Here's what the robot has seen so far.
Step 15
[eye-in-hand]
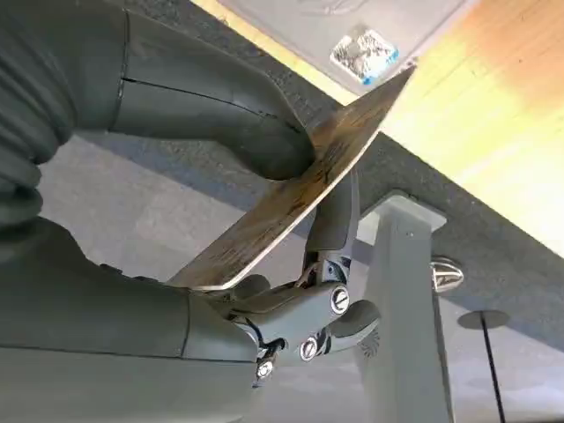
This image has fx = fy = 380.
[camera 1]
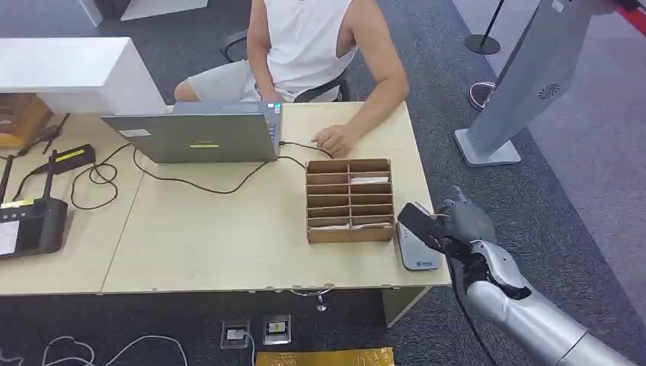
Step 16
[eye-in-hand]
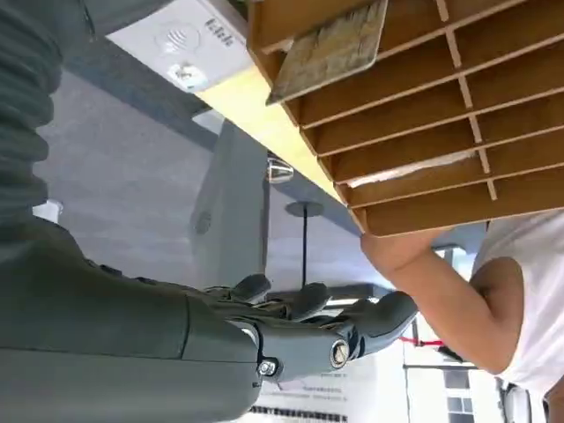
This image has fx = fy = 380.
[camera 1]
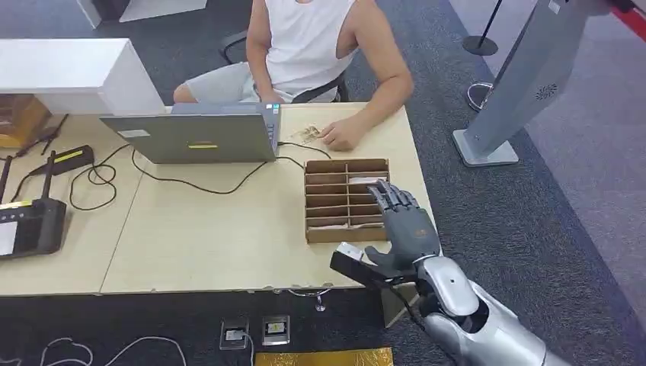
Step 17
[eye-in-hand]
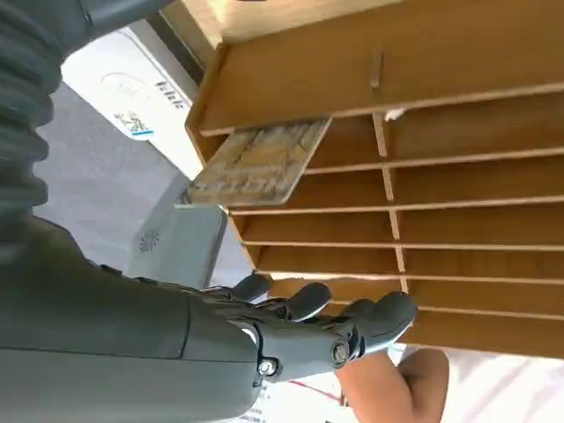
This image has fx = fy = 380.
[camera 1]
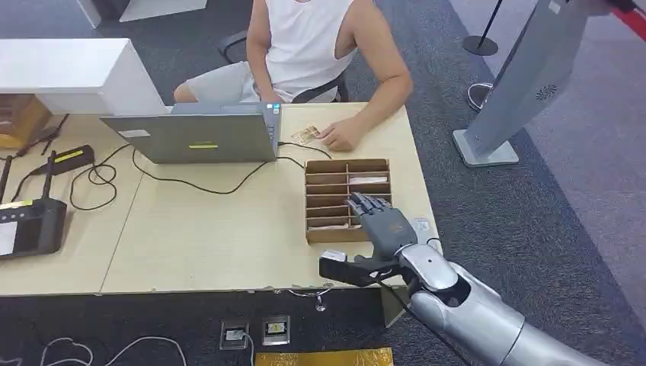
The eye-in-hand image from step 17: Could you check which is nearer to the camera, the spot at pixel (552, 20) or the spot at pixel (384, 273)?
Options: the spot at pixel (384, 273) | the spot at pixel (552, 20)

the spot at pixel (552, 20)

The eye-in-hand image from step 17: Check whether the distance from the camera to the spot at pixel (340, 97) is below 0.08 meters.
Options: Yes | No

No

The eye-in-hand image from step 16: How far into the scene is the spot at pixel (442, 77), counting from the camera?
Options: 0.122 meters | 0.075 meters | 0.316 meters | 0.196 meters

0.196 meters

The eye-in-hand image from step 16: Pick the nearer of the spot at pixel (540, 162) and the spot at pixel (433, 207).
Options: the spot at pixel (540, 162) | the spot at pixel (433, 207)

the spot at pixel (540, 162)

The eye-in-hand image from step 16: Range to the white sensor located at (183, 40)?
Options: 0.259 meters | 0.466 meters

0.259 meters

